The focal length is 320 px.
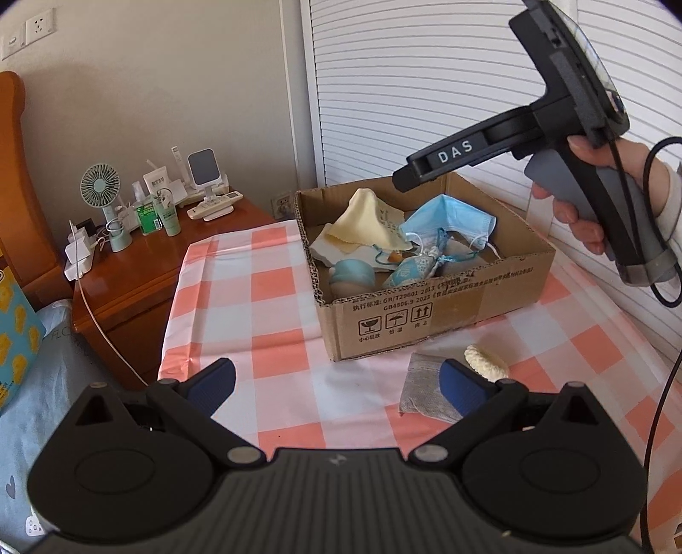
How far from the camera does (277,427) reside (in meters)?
0.25

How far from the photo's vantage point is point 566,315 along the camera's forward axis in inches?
12.00

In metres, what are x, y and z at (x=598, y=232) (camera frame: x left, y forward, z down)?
(-0.160, 0.145, -0.033)

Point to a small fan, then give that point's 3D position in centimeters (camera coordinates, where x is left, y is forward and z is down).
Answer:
[102, 192], at (53.1, 54.8, -21.2)

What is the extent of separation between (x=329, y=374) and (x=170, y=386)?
0.21 m

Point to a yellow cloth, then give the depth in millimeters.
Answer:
(369, 217), 409 millimeters

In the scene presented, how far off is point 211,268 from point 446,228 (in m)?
0.34

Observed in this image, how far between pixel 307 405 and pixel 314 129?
94.4cm

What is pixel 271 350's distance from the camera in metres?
0.31

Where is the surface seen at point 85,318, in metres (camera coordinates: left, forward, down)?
(0.472, 0.453, 0.059)

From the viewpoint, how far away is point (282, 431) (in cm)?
24.6

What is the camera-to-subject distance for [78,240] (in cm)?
53.3

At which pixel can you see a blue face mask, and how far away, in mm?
[452,220], 412 mm

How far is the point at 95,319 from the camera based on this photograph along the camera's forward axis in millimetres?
461

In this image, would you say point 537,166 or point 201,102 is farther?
point 201,102

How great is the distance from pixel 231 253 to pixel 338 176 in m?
0.64

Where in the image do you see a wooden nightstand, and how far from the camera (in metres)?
[141,273], 0.538 metres

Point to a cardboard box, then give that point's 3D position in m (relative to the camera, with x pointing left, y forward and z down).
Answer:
(431, 318), at (-0.085, 0.286, 0.029)

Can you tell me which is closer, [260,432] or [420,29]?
[260,432]

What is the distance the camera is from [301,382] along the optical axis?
0.930 ft

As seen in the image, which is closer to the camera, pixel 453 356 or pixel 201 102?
pixel 453 356

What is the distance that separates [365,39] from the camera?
0.61 m

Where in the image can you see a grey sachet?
(424, 390)
